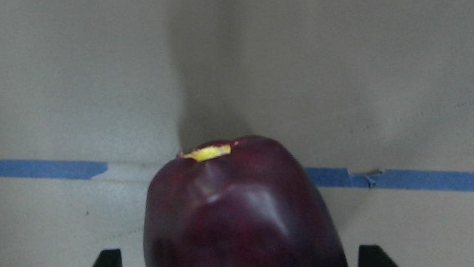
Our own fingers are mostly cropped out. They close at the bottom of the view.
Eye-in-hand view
To point directly at the red apple at column 243, row 243, which way does the arm need to shift in the wrist camera view, upward or downward?
A. down
B. up
B
Estimate the distance from the camera to the red apple at column 243, row 243.
A. 0.18 meters
B. 0.39 meters
C. 0.26 meters
D. 0.12 meters
D
